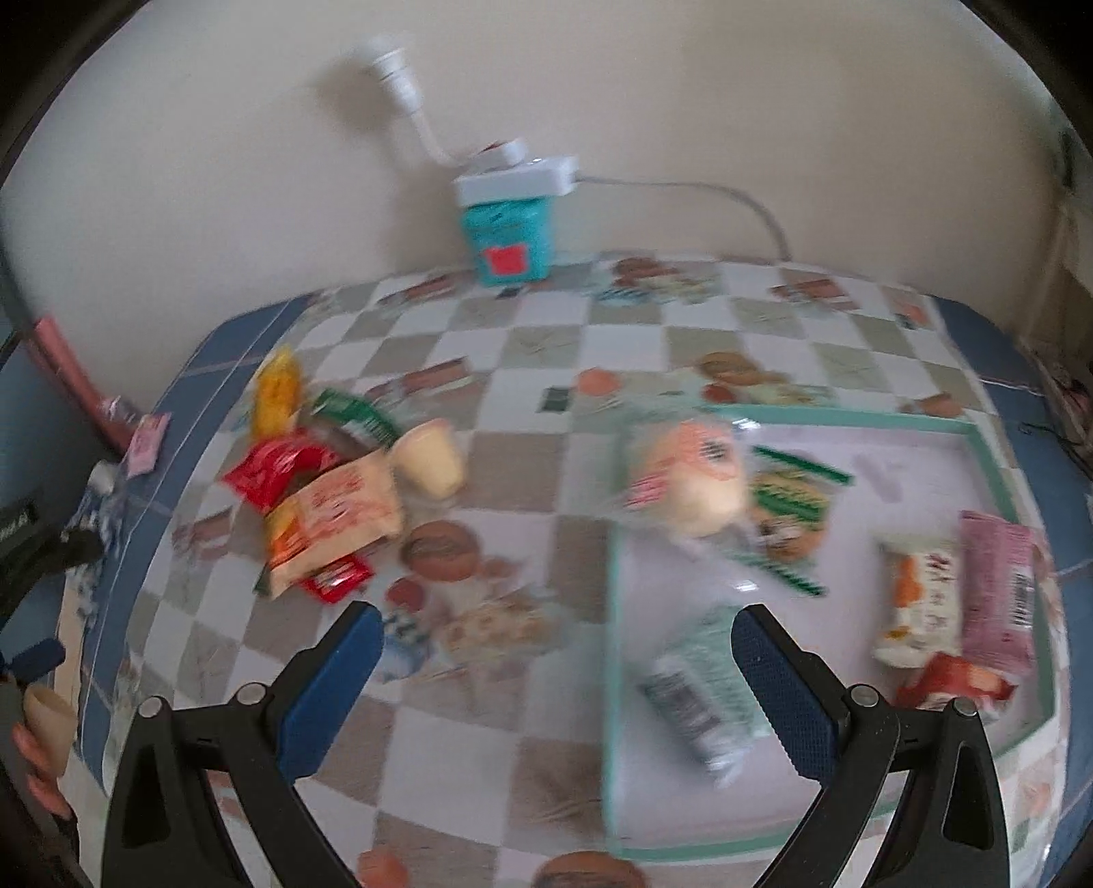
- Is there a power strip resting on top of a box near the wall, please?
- Yes, a white power strip is resting on a box by the wall.
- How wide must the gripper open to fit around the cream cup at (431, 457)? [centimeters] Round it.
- 4 cm
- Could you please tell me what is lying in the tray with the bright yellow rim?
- The rim is actually pale green; it holds wrapped packets.
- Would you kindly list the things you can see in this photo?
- There are assorted wrapped packets, a small cream cup, a shallow tray, a checked tablecloth, a white power strip on a teal box, a white bulb-like fitting and a gripper's jaws.
